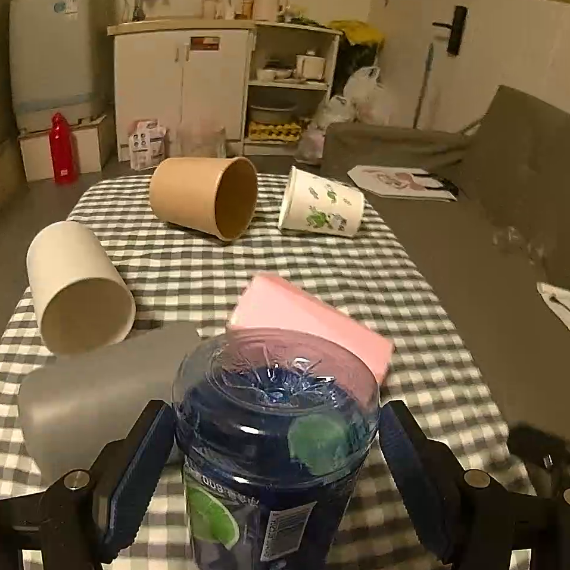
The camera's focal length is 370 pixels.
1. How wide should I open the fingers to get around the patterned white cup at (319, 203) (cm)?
5.9 centimeters
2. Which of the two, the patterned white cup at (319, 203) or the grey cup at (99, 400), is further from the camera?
the patterned white cup
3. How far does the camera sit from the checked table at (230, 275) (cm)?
33.1 centimeters
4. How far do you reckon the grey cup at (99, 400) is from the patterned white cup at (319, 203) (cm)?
28.5 centimeters
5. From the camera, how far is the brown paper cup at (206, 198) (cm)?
31.7 centimeters
